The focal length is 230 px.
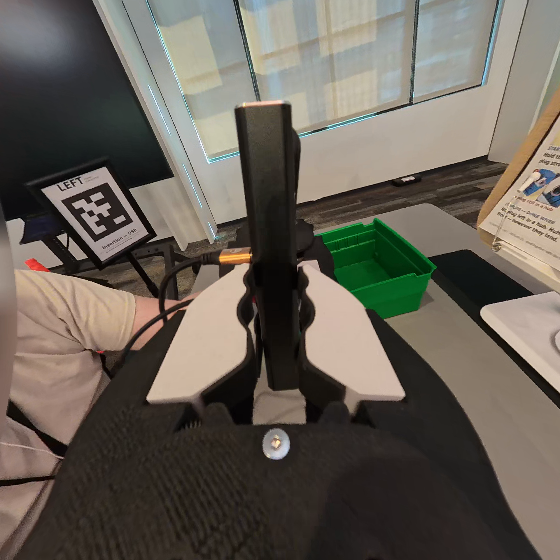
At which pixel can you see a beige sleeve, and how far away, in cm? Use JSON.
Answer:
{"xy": [66, 318], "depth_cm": 36.5}

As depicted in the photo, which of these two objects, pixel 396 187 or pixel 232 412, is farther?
pixel 396 187

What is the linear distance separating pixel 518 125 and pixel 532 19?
2.633 feet

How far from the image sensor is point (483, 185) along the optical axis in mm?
2286

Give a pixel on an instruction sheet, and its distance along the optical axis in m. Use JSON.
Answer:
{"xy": [527, 218], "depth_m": 0.292}

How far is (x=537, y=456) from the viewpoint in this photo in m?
0.251

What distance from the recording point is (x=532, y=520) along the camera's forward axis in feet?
0.719

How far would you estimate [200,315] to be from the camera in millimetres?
91

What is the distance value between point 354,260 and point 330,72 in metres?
2.610

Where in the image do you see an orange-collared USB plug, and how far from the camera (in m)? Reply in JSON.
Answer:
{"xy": [236, 255], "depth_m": 0.139}

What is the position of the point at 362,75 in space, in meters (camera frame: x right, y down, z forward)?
(0.807, -2.003, 2.300)

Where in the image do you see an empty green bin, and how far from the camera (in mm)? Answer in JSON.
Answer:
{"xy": [381, 272], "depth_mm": 535}

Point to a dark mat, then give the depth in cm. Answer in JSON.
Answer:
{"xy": [472, 272], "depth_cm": 47.4}

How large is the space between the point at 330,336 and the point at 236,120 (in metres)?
0.092

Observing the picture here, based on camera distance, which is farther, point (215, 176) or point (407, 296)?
point (215, 176)

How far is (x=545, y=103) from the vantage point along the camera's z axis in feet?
7.360

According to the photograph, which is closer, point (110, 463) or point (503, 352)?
point (110, 463)

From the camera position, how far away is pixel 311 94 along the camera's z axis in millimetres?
2357

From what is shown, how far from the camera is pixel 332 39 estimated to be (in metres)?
2.141

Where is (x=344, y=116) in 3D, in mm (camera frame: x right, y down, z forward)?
(685, -1723, 2480)

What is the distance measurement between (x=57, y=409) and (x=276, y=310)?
0.436 meters

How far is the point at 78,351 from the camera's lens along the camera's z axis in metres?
0.398
